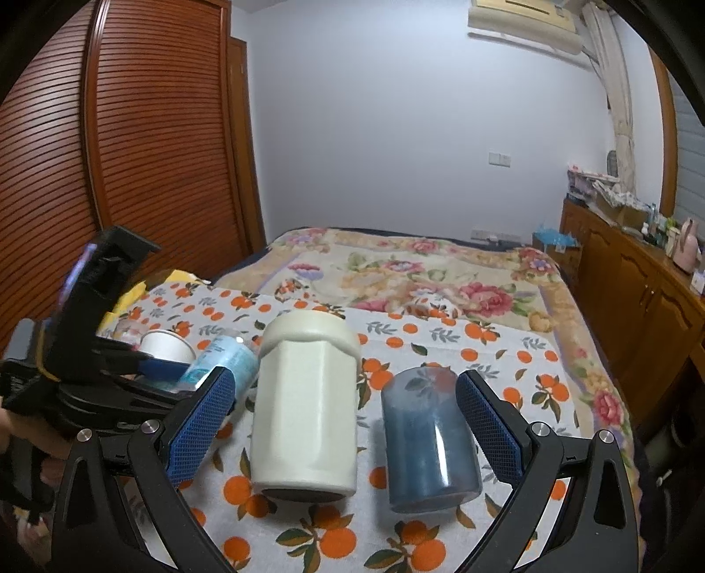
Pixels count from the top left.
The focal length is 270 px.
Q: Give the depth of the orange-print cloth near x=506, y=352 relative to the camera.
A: roughly 28 centimeters
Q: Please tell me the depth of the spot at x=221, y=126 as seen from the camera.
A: roughly 99 centimeters
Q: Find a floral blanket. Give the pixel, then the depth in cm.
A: x=419, y=273, 101 centimeters
